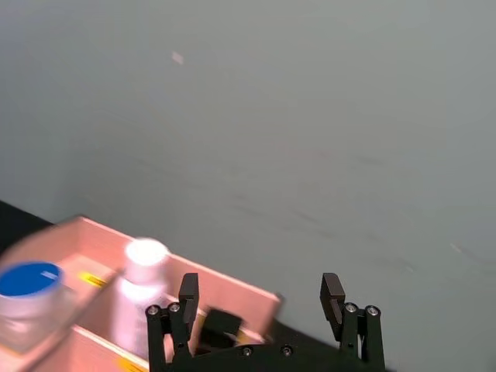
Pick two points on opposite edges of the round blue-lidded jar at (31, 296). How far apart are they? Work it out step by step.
Physical size ≈ 4.8 cm
Edge pixels: (31, 261), (31, 317)
Size in pixels = 317 - 261 = 56 px
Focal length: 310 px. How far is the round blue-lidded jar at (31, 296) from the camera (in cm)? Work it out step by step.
Distance from the camera = focal length * physical size / size in pixels = 310 * 4.8 / 56 = 26.6 cm
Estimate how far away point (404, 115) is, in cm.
38.2
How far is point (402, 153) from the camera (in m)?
0.392
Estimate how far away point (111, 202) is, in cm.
56.3
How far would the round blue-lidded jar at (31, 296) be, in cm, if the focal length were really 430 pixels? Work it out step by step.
Distance from the camera = focal length * physical size / size in pixels = 430 * 4.8 / 56 = 36.9 cm
